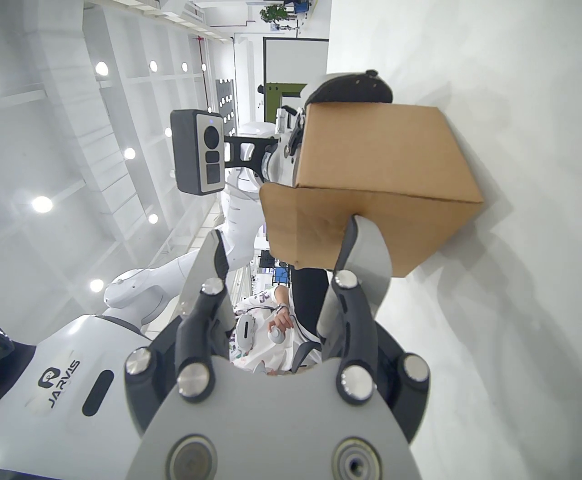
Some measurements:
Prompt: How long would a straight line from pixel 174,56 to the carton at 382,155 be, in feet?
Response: 22.7 feet

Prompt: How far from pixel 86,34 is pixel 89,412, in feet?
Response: 18.9 feet

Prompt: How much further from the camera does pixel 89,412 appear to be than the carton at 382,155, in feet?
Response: 0.6 feet

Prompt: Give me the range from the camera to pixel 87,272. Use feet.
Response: 12.7 feet

